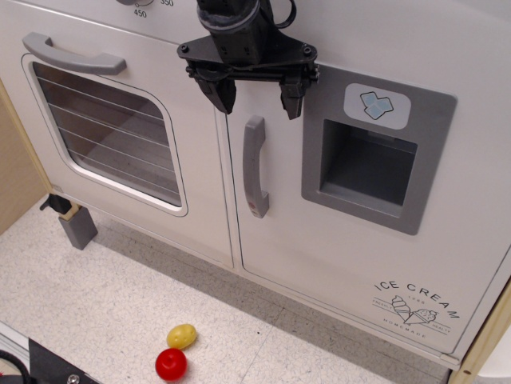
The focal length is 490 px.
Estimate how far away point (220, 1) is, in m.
0.287
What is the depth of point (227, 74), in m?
0.367
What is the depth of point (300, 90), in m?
0.352
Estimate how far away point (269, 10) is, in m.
0.343
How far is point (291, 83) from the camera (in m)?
0.344
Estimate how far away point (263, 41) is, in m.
0.337
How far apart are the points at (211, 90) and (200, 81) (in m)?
0.013
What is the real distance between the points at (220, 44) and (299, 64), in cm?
5.5
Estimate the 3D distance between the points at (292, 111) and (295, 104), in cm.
1.2
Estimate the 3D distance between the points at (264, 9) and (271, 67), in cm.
4.2
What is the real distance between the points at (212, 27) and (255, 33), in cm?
3.3
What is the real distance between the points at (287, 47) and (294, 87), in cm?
2.8
